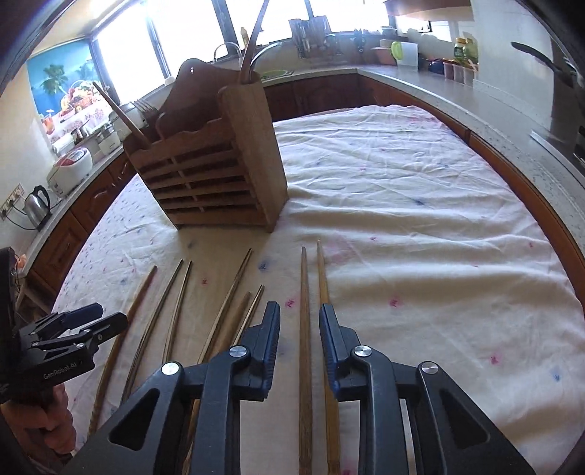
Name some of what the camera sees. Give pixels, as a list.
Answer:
- rice cooker (71, 170)

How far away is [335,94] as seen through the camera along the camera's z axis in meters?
0.973

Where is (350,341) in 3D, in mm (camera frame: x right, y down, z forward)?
(21, 36, 84)

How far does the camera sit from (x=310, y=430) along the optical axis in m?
0.100

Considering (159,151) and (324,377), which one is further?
(159,151)

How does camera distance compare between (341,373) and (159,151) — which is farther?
(159,151)

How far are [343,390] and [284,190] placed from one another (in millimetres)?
209

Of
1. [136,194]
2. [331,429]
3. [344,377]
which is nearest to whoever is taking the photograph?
[344,377]

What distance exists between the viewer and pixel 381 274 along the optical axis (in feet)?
0.525

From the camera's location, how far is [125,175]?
40.65 inches

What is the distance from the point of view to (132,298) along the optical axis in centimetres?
19.8

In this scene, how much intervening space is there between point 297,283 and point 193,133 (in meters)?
0.145

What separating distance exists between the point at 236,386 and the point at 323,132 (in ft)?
1.281

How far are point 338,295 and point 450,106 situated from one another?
0.420 metres

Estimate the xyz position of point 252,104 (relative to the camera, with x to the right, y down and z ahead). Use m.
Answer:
(-0.036, -0.118, 0.152)

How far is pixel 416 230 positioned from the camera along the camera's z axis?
0.178 m

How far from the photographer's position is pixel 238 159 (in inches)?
6.26

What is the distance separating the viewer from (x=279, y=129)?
400 mm
